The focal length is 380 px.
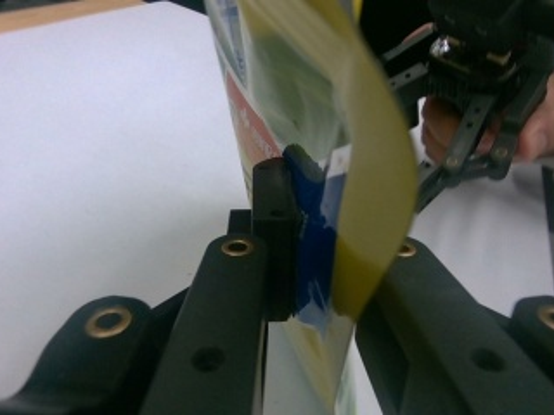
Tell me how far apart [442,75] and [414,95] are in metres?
0.02

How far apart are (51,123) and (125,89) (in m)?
0.08

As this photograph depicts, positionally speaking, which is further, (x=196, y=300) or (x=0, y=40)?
(x=0, y=40)

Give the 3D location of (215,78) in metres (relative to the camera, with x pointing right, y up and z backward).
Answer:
(-0.062, 0.129, -0.375)

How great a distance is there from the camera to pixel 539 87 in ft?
0.64

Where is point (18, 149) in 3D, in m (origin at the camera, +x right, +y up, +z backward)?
(-0.167, 0.037, -0.239)

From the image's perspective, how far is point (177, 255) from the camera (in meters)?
0.20

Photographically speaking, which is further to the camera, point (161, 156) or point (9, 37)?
point (9, 37)

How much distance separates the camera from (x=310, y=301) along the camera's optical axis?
0.09m

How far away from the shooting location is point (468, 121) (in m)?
0.20

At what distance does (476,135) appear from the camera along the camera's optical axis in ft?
0.65

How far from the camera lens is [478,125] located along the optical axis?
0.20 m

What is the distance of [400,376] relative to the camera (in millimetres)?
66

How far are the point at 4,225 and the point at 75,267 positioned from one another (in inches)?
1.92

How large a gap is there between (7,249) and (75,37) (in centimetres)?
28.4

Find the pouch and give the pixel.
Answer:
(312, 130)

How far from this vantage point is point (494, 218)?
11.68 inches

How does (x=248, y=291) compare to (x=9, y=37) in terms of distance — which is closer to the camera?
(x=248, y=291)
